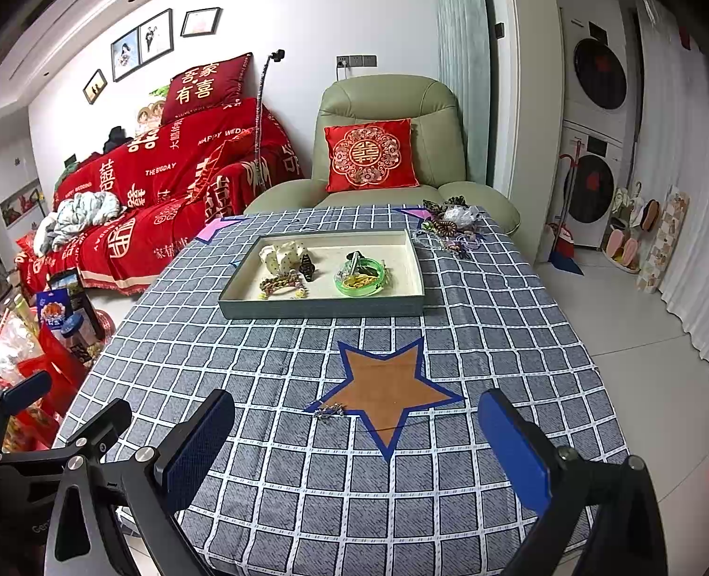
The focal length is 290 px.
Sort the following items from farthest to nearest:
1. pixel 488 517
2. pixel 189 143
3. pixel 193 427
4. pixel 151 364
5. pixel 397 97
pixel 189 143, pixel 397 97, pixel 151 364, pixel 488 517, pixel 193 427

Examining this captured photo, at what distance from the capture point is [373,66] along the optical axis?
59.15 inches

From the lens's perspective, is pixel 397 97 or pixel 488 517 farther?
pixel 397 97

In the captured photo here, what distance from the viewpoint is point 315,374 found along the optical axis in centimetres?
31.8

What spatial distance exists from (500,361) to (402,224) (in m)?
0.40

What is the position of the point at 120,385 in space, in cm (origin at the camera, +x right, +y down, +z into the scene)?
(-34.2, 13.3, 30.0)

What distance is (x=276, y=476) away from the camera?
219 mm

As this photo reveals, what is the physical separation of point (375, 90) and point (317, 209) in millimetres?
1003

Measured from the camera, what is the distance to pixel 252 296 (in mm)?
442

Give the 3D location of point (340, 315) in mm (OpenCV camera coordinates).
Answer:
(-19, 37, 390)

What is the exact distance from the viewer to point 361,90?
4.182 ft

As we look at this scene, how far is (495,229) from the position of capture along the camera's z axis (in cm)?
60.9

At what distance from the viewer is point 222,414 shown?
0.10 metres

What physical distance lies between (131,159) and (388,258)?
2.19 metres

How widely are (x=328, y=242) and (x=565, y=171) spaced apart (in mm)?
1533

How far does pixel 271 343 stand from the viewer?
0.36 meters

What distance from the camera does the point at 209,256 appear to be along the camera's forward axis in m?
0.58

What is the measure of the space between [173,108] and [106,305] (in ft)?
4.63

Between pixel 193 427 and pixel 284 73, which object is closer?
pixel 193 427

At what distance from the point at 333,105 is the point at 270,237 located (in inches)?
46.42

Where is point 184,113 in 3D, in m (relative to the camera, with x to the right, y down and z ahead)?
(-1.140, -1.211, 1.440)

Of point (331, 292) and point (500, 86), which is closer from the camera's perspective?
point (331, 292)

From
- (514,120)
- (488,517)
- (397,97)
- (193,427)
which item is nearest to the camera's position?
(193,427)
